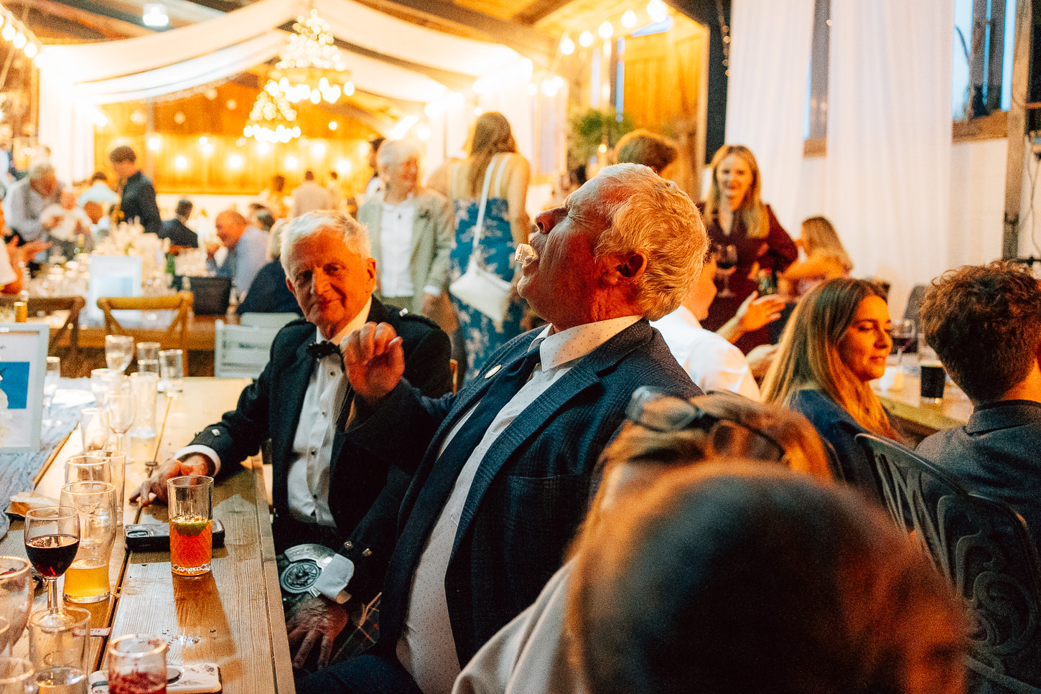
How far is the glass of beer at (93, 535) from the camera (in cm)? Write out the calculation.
Opposite edges: (87, 481), (92, 602)
Real span ≈ 19.0 cm
Span in pixels = sqrt((92 - 87)^2 + (602 - 481)^2) = 121 px
Focal length ≈ 880 px
Depth = focal length * real span / span in pixels = 880 * 19.0 / 121 = 138.2 cm
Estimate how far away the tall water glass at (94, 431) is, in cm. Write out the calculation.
Opposite edges: (91, 407), (97, 450)
Real span ≈ 10.0 cm
Span in pixels = sqrt((97 - 91)^2 + (450 - 407)^2) = 43 px
Depth = focal length * real span / span in pixels = 880 * 10.0 / 43 = 204.7 cm
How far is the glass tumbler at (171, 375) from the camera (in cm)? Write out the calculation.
Opposite edges: (171, 349), (171, 396)
Real span ≈ 16.4 cm
Span in pixels = 396 - 349 = 47 px
Depth = focal length * real span / span in pixels = 880 * 16.4 / 47 = 307.1 cm
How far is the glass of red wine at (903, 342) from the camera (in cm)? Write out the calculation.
Opposite edges: (904, 318), (900, 366)
Real span ≈ 17.8 cm
Span in pixels = sqrt((904 - 900)^2 + (366 - 318)^2) = 48 px
Depth = focal length * real span / span in pixels = 880 * 17.8 / 48 = 326.3 cm
